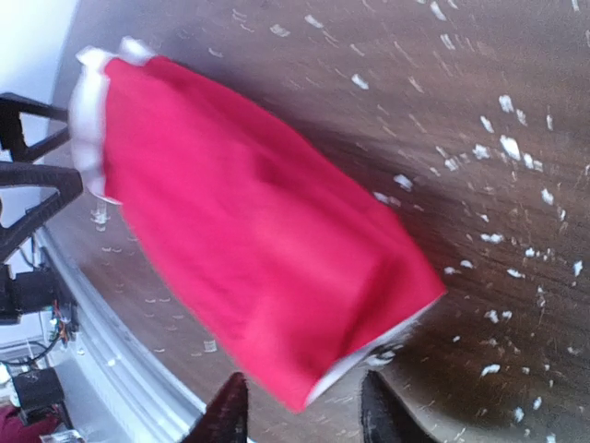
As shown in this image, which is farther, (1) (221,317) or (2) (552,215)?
(1) (221,317)

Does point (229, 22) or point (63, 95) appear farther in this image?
point (63, 95)

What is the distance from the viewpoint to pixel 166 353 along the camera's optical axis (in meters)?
0.20

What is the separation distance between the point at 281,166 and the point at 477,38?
84mm

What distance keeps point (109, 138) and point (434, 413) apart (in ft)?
0.69

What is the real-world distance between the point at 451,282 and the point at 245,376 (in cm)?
11.5

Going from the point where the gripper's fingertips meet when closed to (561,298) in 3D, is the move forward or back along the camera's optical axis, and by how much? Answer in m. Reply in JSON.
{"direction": "back", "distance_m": 0.017}

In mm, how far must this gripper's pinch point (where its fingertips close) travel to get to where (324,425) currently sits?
56

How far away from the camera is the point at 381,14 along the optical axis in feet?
0.34

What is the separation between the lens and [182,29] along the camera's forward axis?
174 mm

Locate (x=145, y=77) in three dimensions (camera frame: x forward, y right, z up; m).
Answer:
(0.122, -0.071, 0.065)

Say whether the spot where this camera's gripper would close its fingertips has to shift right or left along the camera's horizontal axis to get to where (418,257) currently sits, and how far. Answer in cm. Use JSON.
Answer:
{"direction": "right", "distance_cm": 3.3}

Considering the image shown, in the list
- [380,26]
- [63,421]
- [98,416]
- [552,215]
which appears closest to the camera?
[552,215]

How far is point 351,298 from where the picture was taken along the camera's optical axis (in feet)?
0.26

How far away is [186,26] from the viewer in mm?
171

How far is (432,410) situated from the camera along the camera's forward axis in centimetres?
9.9

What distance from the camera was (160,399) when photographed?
213 millimetres

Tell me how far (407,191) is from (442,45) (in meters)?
0.06

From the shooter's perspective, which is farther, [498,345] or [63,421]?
[63,421]

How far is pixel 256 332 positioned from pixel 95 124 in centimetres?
15.2

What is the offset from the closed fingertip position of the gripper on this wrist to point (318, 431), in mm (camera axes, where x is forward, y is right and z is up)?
(36, 8, -48)

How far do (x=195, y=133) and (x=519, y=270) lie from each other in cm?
12.2

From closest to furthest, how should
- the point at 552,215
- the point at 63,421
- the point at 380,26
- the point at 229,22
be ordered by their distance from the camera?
the point at 552,215, the point at 380,26, the point at 229,22, the point at 63,421

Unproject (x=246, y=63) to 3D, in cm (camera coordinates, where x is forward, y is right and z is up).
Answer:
(14.2, -2.6, 7.8)

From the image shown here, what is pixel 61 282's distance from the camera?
1.116ft

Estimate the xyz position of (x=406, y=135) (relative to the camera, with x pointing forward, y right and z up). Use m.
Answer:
(0.103, 0.038, 0.029)

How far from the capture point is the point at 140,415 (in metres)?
0.24
